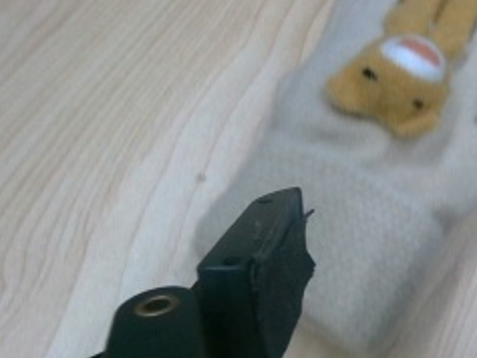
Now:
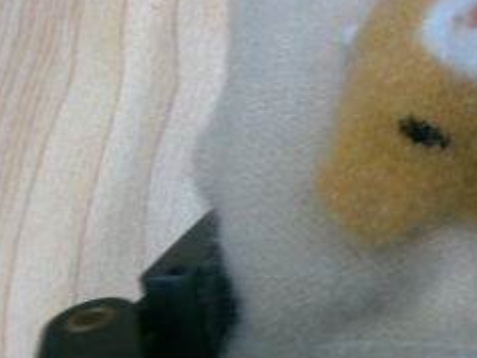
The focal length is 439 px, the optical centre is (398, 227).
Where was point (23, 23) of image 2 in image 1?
[228, 14]
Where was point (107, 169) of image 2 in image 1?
[250, 91]
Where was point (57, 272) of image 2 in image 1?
[207, 130]
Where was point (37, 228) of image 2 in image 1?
[203, 107]
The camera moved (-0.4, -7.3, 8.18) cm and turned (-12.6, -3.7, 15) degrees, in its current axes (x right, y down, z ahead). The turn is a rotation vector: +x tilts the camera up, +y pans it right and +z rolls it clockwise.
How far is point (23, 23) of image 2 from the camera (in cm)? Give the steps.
Match in image 1: (228, 14)
Lens distortion: small
Without the rotation = (228, 14) rotated by (12.6, 3.7, -15) degrees = (173, -55)
Parallax in x = 173 − 23 = 150 px
Pixels from centre = 173 − 398 = -225 px
Depth = (focal length × move right − pixels from centre × move ahead) / parallax = (439 × (-0.4) − (-225) × 8.18) / 150 = (-175.6 − (-1840.5)) / 150 = 1664.9 / 150 = 11.1 cm
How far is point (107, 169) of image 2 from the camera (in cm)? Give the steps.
Match in image 1: (250, 91)
Lens distortion: small
Without the rotation = (250, 91) rotated by (12.6, 3.7, -15) degrees = (224, 26)
Parallax in y = 26 − 169 = -143 px
Pixels from centre = 26 − 227 = -201 px
Depth = (focal length × move down − pixels from centre × move ahead) / parallax = (439 × (-7.3) − (-201) × 8.18) / (-143) = (-3204.7 − (-1644.18)) / (-143) = -1560.52 / (-143) = 10.9 cm
